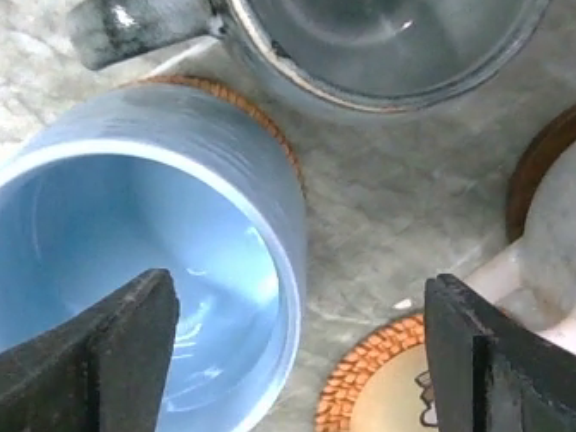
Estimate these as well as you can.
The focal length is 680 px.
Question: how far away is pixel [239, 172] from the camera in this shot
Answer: 174 millimeters

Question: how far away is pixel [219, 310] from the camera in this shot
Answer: 251 millimeters

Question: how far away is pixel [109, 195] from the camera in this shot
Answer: 245 millimeters

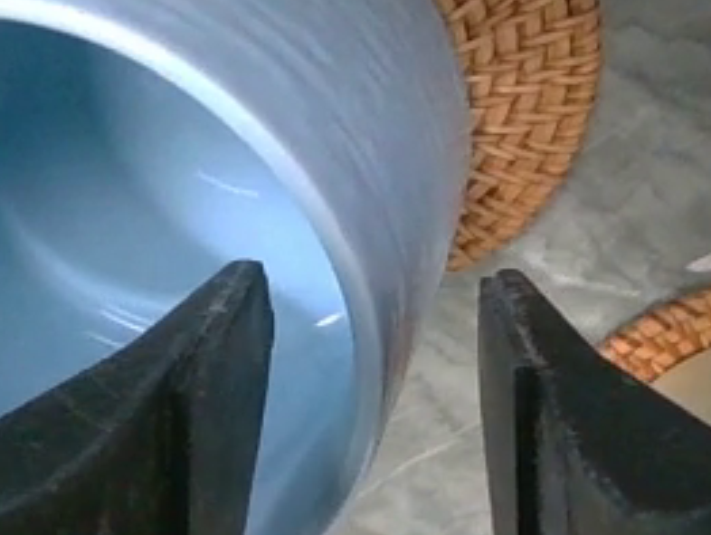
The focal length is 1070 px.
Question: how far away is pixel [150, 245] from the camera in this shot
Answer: 216 millimeters

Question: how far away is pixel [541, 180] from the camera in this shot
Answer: 213 millimeters

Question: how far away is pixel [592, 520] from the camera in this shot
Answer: 66 millimeters

